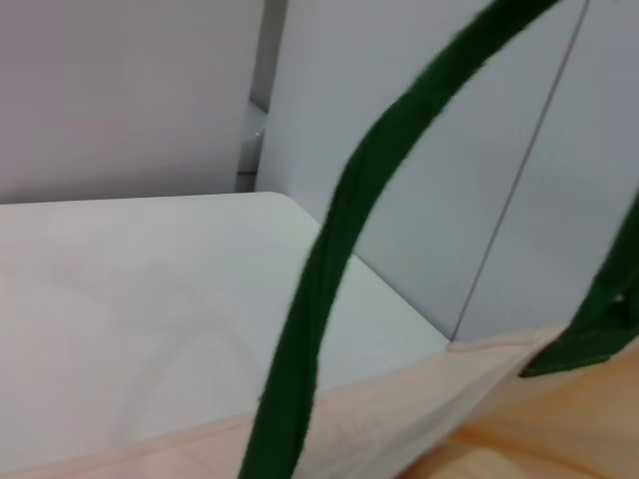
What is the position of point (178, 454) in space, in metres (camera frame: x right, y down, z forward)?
(-0.096, 0.139, 0.396)

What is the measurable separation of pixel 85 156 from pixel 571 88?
20.31 inches

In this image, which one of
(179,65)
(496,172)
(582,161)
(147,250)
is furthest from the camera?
(179,65)

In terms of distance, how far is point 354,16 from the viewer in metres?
0.68

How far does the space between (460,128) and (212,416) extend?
336 millimetres

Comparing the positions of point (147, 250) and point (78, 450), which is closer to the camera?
point (78, 450)

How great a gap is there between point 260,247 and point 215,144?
8.65 inches

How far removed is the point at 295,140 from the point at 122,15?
0.25 m

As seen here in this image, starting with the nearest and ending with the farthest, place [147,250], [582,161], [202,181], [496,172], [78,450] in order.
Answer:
[78,450] < [582,161] < [496,172] < [147,250] < [202,181]

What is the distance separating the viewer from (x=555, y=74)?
481 mm

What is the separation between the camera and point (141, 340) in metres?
0.49

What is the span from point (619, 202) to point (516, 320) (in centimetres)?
14.0

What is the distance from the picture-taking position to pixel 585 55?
0.46m

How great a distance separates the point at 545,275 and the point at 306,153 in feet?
1.22

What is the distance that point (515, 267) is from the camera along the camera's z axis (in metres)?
0.53

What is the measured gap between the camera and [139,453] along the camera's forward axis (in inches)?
15.47

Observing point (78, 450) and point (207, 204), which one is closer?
point (78, 450)

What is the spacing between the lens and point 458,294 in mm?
589

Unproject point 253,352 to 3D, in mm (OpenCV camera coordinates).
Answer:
(-61, 94, 508)

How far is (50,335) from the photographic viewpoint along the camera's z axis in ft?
1.54

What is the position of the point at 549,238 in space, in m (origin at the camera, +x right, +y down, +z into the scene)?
(0.184, -0.002, 0.501)

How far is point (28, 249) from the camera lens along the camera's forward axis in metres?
0.56

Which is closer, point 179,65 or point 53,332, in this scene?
point 53,332
